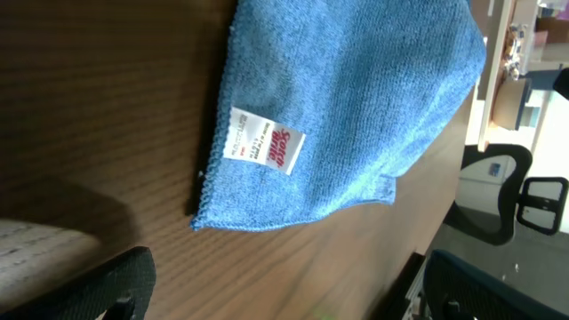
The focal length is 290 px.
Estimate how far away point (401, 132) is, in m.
0.182
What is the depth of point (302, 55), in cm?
14.9
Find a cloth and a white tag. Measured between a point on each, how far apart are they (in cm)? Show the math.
Cloth: at (356, 70), depth ≈ 17.5 cm
White tag: at (263, 142), depth ≈ 12.8 cm
Difference in the image plane ≈ 7.1 cm
Depth difference = 17.5 - 12.8 = 4.7 cm
Total distance = √(difference in the image plane² + depth difference²) = √(7.1² + 4.7²) = 8.5 cm
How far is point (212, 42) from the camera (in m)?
0.111
